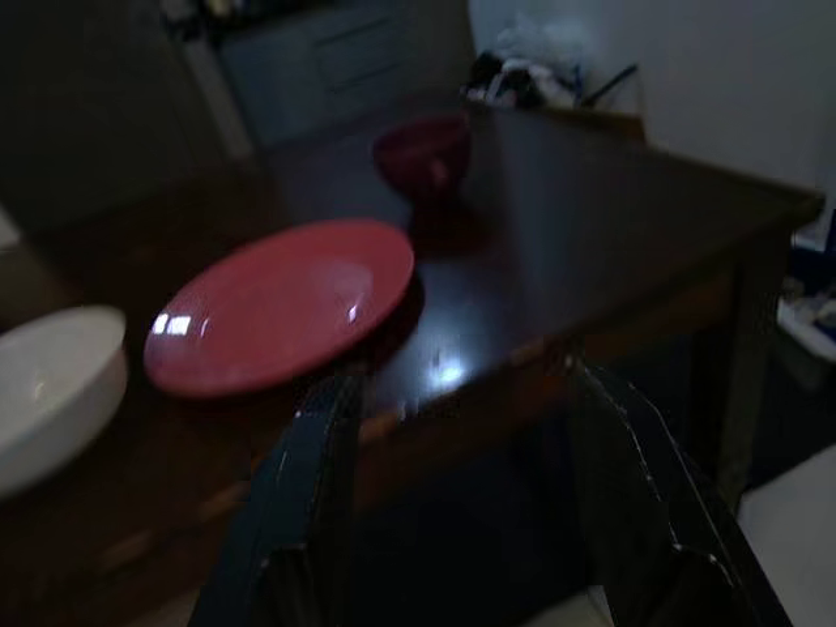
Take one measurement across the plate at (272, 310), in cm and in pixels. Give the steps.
Physical size ≈ 19.7 cm
Edges: (146, 371), (409, 245)
Apparent size = √((409 - 146)² + (371 - 245)²) = 292 px
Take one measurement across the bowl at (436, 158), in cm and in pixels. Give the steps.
Physical size ≈ 7.9 cm
Edges: (379, 170), (469, 152)
Apparent size = √((469 - 379)² + (170 - 152)²) = 92 px
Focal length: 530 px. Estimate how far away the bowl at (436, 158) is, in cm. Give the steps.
Depth = focal length · physical size / apparent size = 530 · 7.9 / 92 = 45.5 cm
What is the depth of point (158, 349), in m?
0.362
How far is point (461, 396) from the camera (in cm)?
28.4
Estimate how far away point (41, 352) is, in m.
0.382
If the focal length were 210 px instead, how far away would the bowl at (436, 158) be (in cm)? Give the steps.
Depth = focal length · physical size / apparent size = 210 · 7.9 / 92 = 18.0 cm
